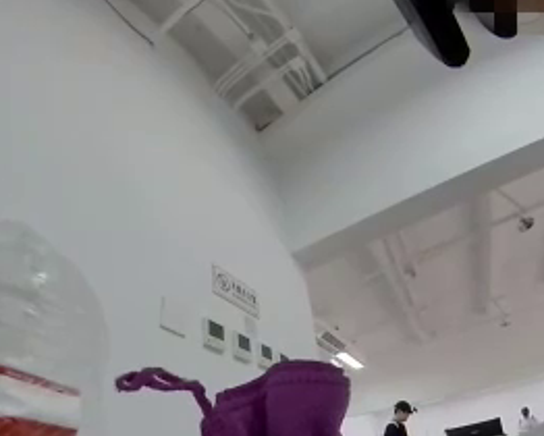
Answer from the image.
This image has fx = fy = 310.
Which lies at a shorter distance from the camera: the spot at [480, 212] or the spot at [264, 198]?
the spot at [264, 198]

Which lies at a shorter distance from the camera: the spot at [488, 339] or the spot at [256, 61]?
the spot at [256, 61]

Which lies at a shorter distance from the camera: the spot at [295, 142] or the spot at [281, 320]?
the spot at [281, 320]

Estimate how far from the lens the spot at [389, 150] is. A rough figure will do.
1.8 meters

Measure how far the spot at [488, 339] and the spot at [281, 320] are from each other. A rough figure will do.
6.0 meters

